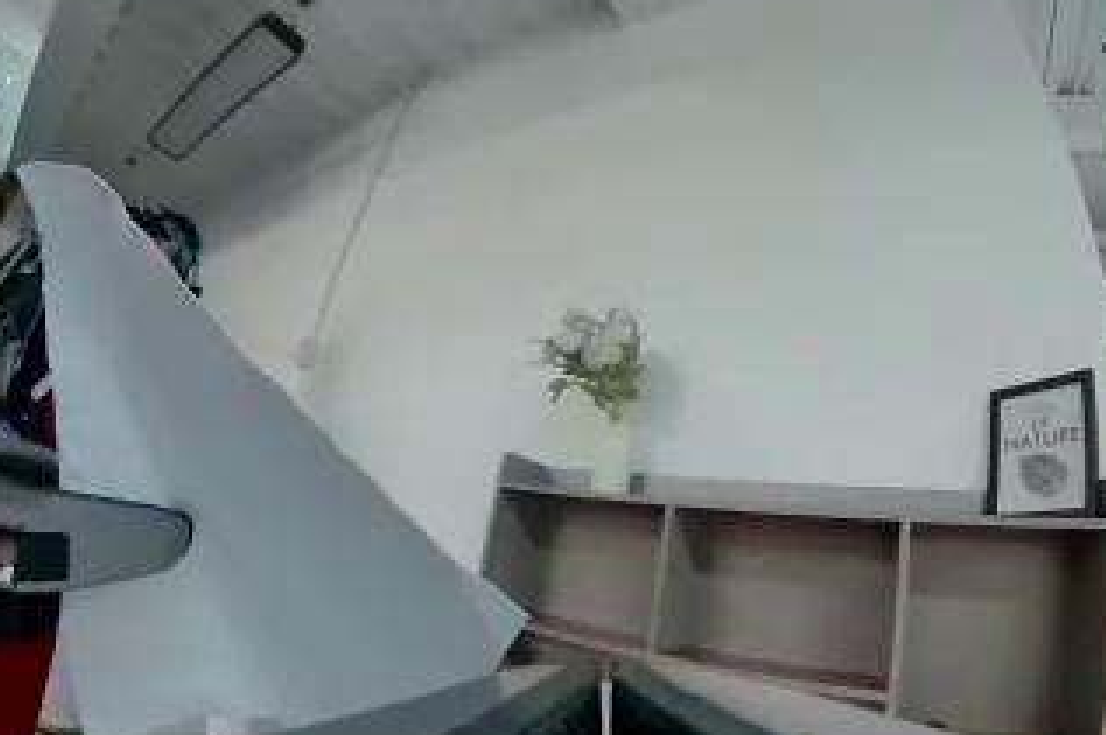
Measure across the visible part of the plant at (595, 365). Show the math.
Actual span ≈ 17.0 cm
Edge pixels: (544, 365), (642, 365)
Span in pixels = 642 − 544 = 98 px
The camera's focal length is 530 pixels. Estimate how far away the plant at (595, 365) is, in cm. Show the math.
Depth = focal length × actual span ÷ span in pixels = 530 × 17.0 ÷ 98 = 91.9 cm
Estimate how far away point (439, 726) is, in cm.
7.6
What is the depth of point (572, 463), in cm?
102.6
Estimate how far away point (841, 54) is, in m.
1.10
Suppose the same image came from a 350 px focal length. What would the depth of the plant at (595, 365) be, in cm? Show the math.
Depth = focal length × actual span ÷ span in pixels = 350 × 17.0 ÷ 98 = 60.7 cm
